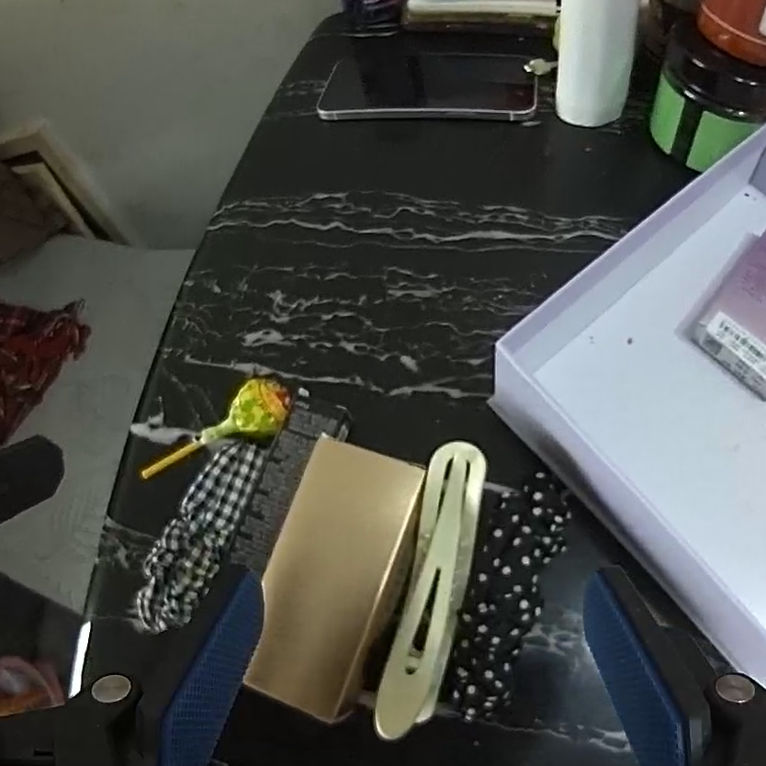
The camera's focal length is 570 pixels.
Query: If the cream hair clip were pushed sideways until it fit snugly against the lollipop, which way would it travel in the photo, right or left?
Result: Left
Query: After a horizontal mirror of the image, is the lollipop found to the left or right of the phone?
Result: Right
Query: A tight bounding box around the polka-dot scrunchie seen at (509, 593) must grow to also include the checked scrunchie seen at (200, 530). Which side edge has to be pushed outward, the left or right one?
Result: Left
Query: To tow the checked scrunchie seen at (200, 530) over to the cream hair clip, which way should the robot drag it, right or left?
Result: Right
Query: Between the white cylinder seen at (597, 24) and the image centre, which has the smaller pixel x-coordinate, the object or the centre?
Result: The centre
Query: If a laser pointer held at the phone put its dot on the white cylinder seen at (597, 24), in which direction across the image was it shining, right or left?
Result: Right
